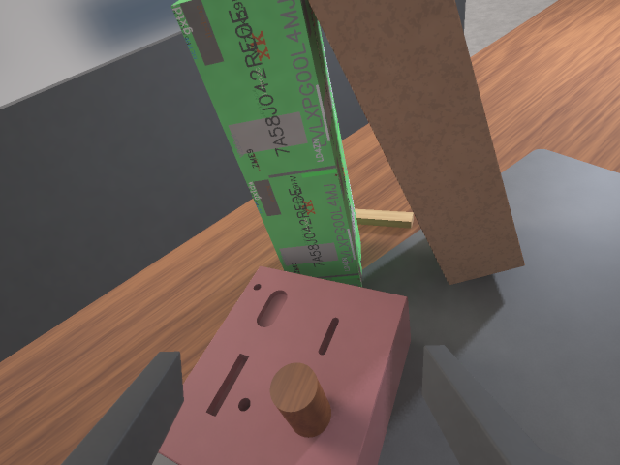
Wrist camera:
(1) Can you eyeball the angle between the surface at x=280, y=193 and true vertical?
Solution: ~0°
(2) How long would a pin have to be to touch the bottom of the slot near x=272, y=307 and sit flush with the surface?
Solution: ~4 millimetres
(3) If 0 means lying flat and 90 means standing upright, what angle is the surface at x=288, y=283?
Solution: ~0°
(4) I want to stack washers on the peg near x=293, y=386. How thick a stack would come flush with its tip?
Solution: ~30 millimetres
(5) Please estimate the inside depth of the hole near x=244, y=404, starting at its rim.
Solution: ~9 millimetres
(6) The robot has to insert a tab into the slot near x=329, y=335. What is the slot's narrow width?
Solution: ~4 millimetres
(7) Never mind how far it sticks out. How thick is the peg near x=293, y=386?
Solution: ~20 millimetres
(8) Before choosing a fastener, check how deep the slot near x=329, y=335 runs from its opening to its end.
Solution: ~6 millimetres
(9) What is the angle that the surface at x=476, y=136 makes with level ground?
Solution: ~90°
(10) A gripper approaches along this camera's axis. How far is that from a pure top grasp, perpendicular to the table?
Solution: ~48°
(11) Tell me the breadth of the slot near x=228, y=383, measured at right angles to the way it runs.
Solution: ~6 millimetres
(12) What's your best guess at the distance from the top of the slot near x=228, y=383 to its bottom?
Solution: ~5 millimetres
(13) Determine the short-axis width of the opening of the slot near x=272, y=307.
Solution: ~12 millimetres
